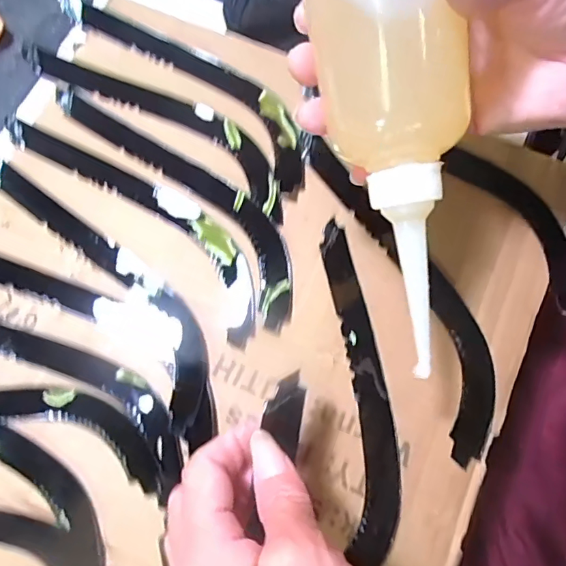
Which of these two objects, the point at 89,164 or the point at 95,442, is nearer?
the point at 95,442

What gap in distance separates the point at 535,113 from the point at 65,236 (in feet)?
0.866

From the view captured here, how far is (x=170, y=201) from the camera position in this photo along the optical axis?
0.300 meters

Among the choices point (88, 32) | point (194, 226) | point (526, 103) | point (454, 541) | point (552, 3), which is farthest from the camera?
point (88, 32)

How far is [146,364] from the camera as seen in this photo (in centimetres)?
27.1

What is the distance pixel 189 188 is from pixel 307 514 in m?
0.201

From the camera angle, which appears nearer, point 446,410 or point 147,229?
point 446,410

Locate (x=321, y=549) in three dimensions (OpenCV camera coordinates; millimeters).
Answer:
(13, 88, 159)

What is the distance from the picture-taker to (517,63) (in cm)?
21.0

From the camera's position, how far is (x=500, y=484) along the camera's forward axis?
0.372m

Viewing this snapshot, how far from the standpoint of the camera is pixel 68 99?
320 millimetres

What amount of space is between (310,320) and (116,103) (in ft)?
0.637

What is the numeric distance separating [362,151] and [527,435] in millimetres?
292

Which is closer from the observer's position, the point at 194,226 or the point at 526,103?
the point at 526,103

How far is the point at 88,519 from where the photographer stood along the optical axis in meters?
0.250

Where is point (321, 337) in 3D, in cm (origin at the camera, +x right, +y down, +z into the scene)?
(2.2, 3.1, 27.5)

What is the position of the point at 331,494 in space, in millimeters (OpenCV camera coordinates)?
(25, 111, 252)

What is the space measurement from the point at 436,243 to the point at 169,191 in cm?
17.1

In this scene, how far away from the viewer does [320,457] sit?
25.6cm

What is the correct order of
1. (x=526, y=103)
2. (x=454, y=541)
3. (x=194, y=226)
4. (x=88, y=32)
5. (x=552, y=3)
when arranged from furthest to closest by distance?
(x=88, y=32)
(x=194, y=226)
(x=454, y=541)
(x=526, y=103)
(x=552, y=3)

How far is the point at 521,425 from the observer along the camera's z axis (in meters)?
0.376

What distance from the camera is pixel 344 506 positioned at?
0.820ft

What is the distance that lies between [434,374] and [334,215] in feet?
0.358
